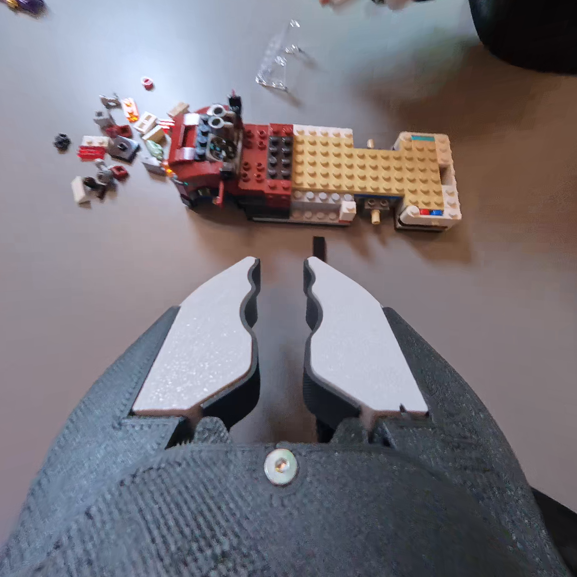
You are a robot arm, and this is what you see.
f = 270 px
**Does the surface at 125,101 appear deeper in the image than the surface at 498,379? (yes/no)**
Yes.

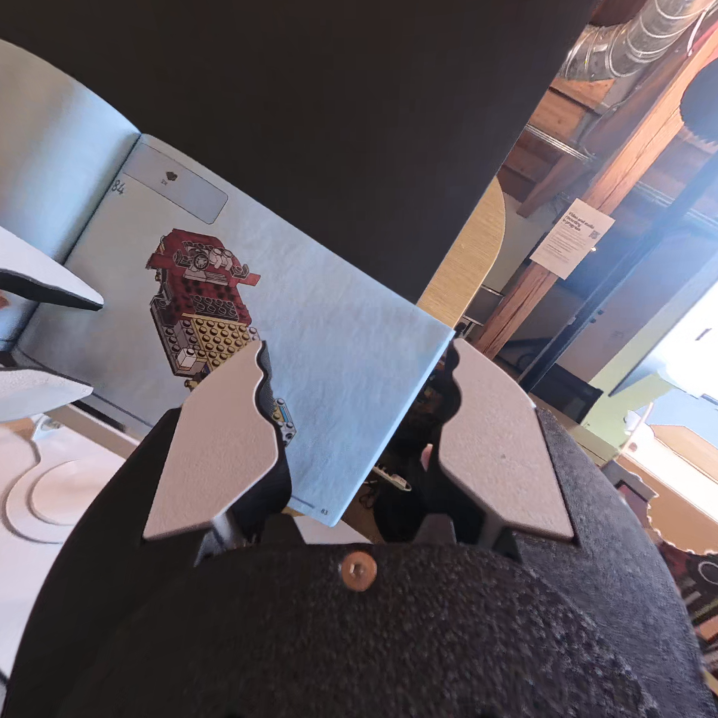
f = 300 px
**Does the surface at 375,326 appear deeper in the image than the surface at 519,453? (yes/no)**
Yes.

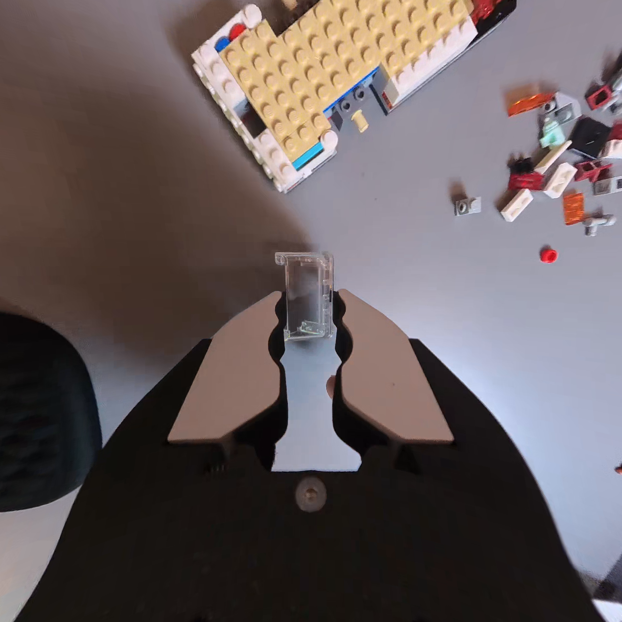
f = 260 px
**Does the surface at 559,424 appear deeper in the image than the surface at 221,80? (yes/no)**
Yes.

